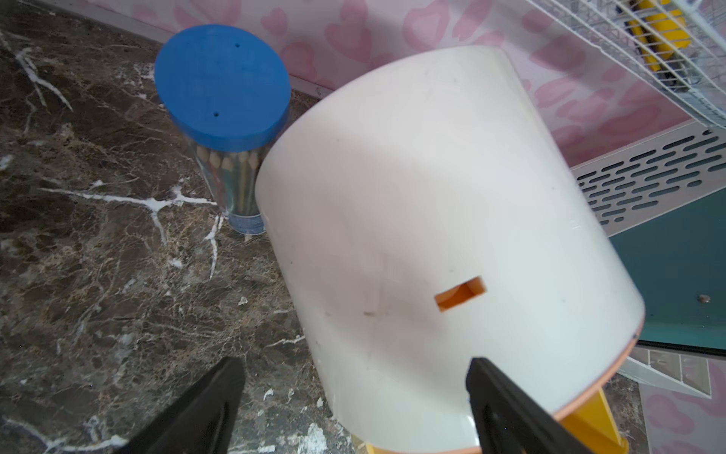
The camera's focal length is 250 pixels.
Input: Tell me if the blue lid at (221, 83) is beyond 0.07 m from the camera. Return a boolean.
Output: true
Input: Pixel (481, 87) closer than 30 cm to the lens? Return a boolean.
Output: true
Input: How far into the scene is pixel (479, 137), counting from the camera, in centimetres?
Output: 12.7 cm
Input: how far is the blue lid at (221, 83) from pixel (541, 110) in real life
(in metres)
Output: 0.459 m
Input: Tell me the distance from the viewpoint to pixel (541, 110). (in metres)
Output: 0.398 m
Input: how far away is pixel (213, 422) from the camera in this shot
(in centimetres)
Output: 7.8 cm
